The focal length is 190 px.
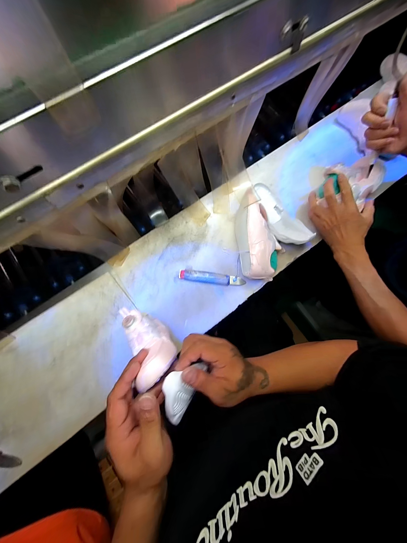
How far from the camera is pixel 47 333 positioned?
1.518 ft

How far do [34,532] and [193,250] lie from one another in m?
0.72

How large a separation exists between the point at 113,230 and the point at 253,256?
332 millimetres

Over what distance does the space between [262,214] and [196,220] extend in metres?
0.17

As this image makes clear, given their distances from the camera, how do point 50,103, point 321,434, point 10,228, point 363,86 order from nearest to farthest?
point 50,103 → point 321,434 → point 10,228 → point 363,86

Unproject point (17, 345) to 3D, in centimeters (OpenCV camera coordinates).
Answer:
(-43.6, 17.3, 45.1)

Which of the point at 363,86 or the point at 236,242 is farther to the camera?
the point at 363,86

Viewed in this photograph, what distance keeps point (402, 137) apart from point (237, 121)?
34.6 centimetres

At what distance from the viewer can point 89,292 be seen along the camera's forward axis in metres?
0.49

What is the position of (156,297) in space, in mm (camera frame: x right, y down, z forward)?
(-117, 66, 483)

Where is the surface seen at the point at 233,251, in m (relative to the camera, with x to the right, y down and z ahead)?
(0.079, -0.052, 0.502)

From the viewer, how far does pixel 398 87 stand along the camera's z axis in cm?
36.7

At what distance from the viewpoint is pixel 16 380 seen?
17.56 inches

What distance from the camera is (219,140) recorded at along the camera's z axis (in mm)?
401

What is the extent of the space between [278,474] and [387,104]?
0.64 metres

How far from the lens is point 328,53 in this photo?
0.41 metres

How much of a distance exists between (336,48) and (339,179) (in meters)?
0.27

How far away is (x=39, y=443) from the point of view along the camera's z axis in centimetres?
40.9

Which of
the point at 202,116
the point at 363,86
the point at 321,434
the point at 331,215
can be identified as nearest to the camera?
the point at 321,434

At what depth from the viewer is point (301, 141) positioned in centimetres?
58.7

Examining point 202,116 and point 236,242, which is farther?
point 236,242

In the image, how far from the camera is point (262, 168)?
56.7 cm

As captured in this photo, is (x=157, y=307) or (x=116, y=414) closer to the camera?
(x=116, y=414)
